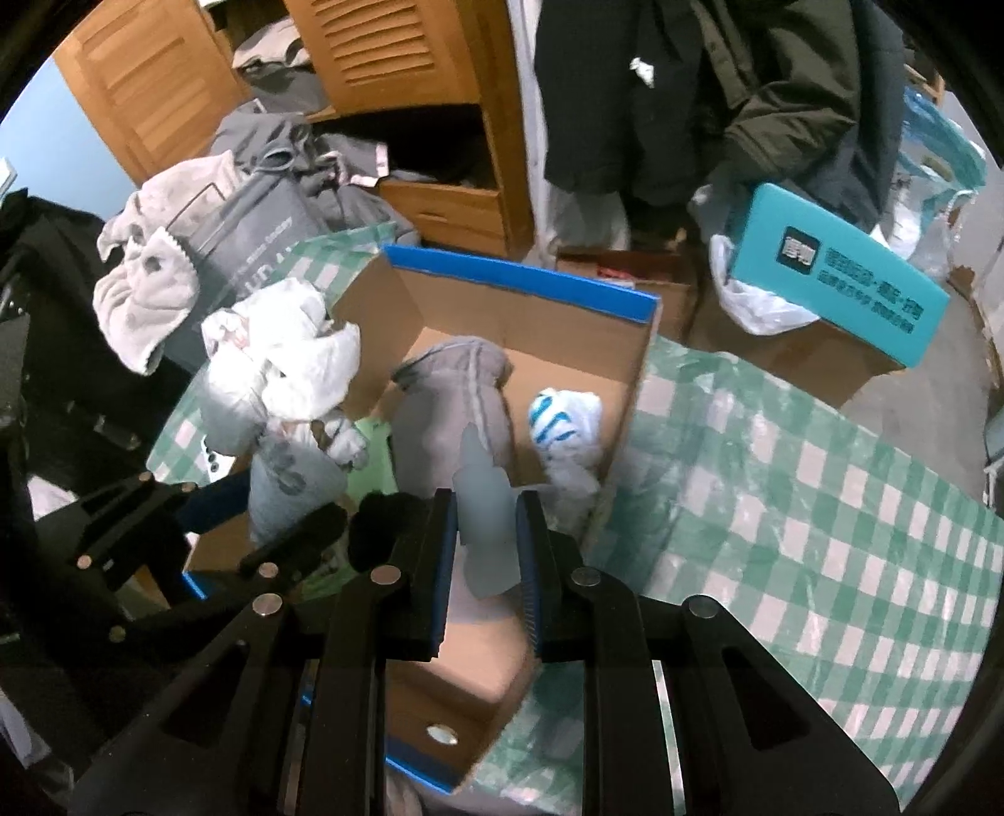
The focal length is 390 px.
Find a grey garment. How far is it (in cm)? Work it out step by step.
Location: (451, 383)
Edge pixels: (391, 420), (506, 414)
Size in the image = √((506 - 391)² + (420 - 414)²) = 115 px
True size ≈ 8.6 cm
Depth = focal length × true size / size in the image = 390 × 8.6 / 115 = 29.2 cm
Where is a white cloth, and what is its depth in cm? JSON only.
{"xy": [169, 287], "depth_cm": 35.0}
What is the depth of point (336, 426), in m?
0.149
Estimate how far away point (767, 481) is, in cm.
24.9
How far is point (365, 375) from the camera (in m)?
0.331
